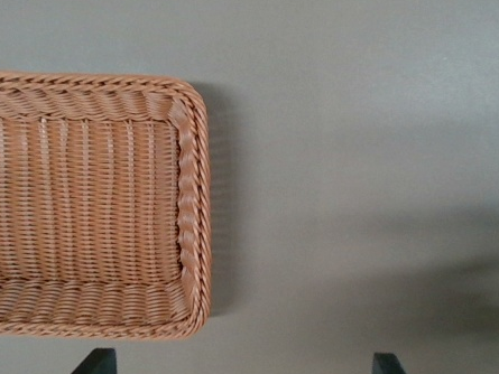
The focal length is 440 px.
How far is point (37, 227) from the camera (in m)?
0.456
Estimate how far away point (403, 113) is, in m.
0.448
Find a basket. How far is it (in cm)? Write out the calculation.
Location: (192, 220)
Edges: (56, 335), (63, 75)
Size in pixels = sqrt((63 - 56)^2 + (335 - 75)^2) = 260 px
Real size: about 24.5 cm
Depth = focal length * real size / size in pixels = 440 * 24.5 / 260 = 41.5 cm
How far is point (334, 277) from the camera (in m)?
0.477
